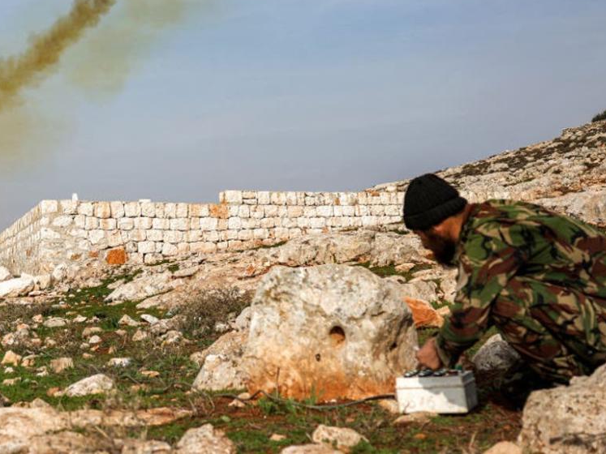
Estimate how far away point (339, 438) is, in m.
4.793
